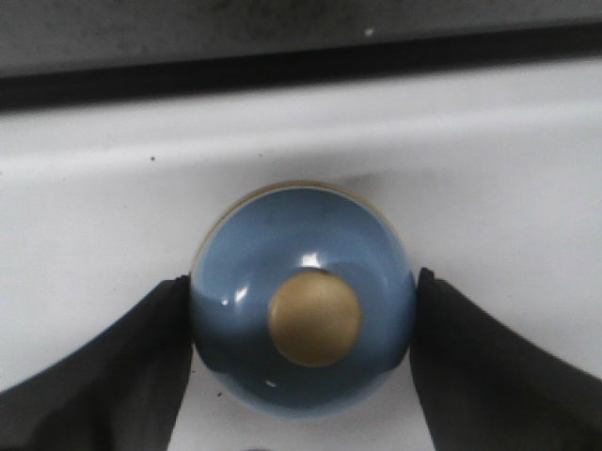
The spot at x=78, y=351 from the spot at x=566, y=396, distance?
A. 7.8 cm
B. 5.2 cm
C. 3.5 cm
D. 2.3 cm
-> A
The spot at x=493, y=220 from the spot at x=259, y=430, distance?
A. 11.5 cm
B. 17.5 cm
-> A
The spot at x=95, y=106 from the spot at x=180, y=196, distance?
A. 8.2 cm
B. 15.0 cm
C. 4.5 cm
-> C
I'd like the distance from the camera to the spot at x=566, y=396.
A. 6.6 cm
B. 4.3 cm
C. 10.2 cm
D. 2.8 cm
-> A
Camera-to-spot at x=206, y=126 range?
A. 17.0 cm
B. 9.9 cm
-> A
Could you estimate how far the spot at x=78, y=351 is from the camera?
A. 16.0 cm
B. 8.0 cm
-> B
